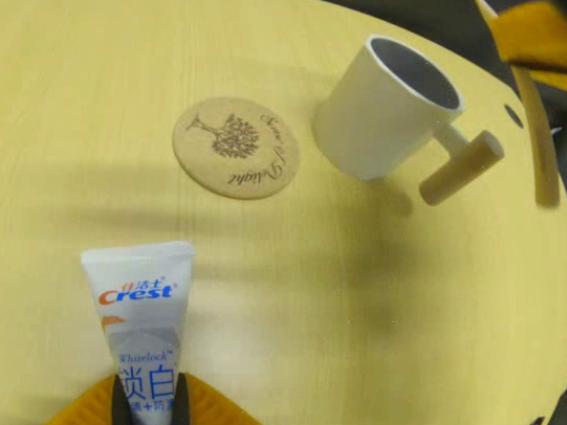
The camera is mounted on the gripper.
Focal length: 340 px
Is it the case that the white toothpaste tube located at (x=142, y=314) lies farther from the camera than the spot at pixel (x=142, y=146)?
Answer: no
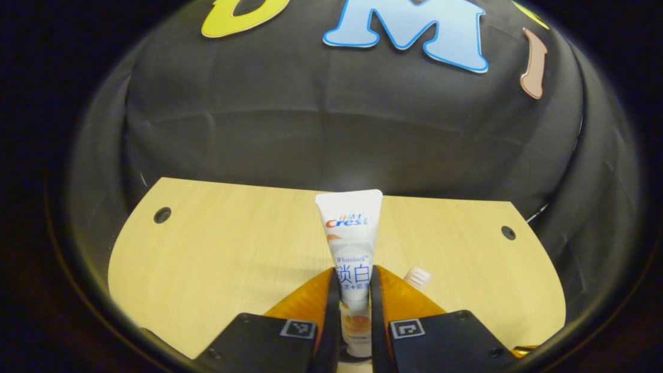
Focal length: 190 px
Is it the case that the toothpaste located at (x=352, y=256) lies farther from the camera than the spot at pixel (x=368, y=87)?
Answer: no
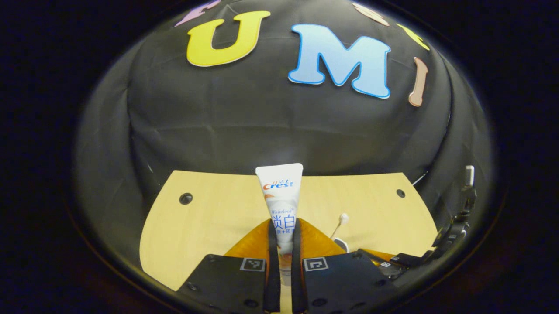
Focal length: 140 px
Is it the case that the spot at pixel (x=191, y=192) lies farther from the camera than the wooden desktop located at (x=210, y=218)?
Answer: yes
